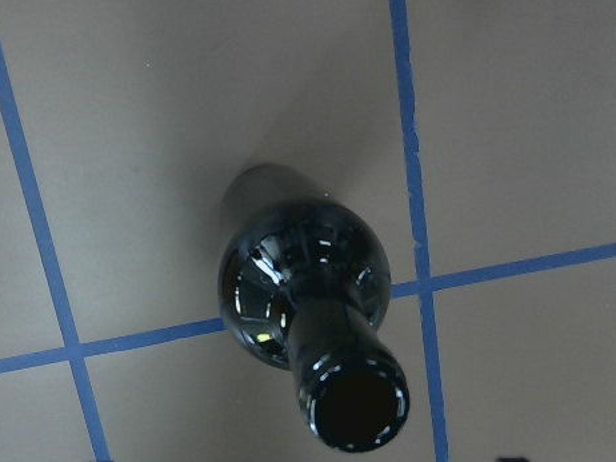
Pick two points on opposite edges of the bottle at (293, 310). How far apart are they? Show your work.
Physical span ≈ 6.7 cm
Edge pixels: (226, 321), (389, 296)
Apparent span = √((389 - 226)² + (321 - 296)²) = 165 px
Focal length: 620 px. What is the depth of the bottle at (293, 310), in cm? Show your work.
Distance from the camera = focal length · physical span / apparent span = 620 · 6.7 / 165 = 25.2 cm
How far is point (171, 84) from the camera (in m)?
0.38
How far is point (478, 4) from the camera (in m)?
0.37
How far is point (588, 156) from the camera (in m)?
0.40
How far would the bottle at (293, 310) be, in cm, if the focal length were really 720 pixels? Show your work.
Distance from the camera = focal length · physical span / apparent span = 720 · 6.7 / 165 = 29.2 cm
